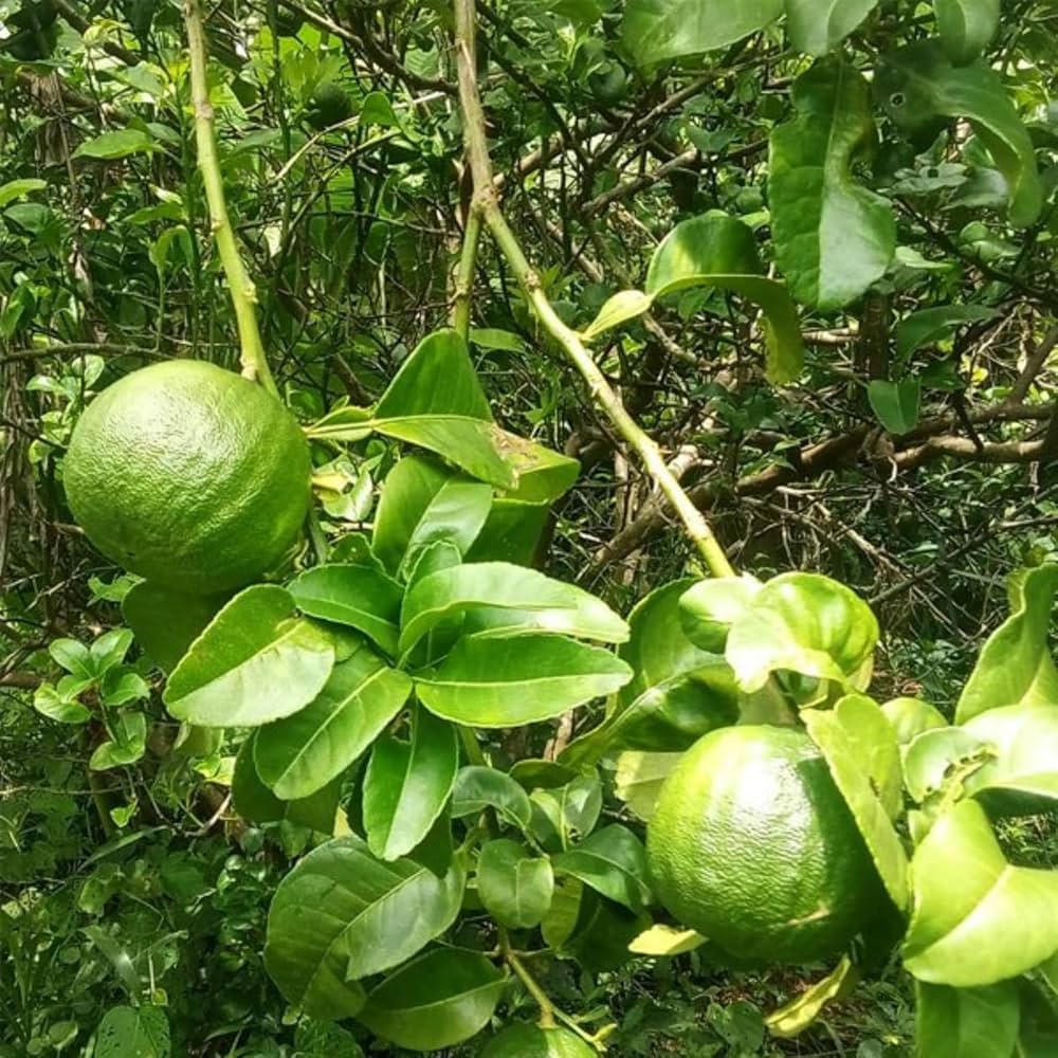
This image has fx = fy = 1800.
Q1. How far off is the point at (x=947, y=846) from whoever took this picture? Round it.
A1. 52 cm

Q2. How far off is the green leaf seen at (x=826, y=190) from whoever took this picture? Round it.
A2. 66 cm

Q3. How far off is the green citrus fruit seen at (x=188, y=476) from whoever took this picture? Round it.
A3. 60 cm

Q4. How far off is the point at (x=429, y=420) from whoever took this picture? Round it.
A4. 64 cm

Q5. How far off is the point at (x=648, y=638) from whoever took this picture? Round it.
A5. 64 cm

